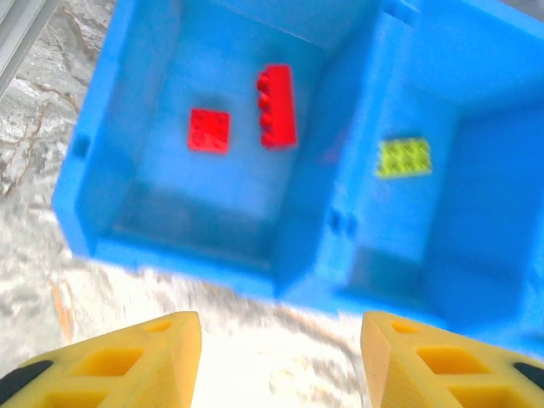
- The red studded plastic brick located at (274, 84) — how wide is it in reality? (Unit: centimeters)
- 2.9 centimeters
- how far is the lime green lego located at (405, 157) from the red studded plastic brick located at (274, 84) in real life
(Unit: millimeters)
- 142 millimeters
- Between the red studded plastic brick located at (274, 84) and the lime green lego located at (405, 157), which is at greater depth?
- the lime green lego
